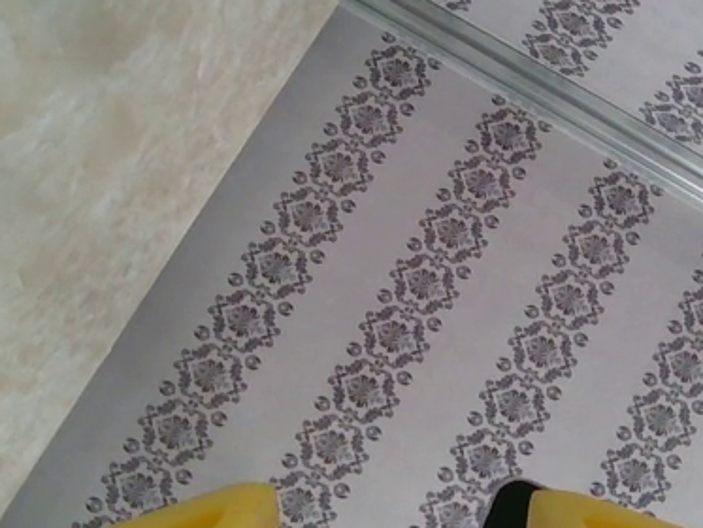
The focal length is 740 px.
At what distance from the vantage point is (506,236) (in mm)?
742

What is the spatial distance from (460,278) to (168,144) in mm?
340

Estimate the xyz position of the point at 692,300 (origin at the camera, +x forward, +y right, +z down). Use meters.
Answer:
(0.737, 0.349, 0.038)

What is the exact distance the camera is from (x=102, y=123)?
15.87 inches

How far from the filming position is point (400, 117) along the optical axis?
0.759 metres

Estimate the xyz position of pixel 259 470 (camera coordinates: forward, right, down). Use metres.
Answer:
(0.693, -0.084, 0.190)

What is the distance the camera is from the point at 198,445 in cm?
69.4

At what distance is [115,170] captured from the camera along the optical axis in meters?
0.450

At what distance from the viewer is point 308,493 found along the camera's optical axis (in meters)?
0.691

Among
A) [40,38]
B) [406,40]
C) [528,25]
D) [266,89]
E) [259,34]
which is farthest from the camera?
[406,40]

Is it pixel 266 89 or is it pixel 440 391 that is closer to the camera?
pixel 266 89

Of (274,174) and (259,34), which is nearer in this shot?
(259,34)

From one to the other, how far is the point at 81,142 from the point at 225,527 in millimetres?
349

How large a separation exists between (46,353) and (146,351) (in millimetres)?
201

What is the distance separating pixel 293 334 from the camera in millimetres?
716

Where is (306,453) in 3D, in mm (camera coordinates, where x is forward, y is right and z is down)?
(698, -41, 176)

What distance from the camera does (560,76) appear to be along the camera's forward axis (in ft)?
2.436

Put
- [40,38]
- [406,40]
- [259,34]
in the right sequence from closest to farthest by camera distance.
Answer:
[40,38] < [259,34] < [406,40]

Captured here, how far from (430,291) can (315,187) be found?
15.4 cm

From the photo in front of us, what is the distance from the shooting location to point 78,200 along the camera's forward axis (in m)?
0.427

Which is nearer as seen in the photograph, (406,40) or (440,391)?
(440,391)

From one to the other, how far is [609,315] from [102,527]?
20.38 inches
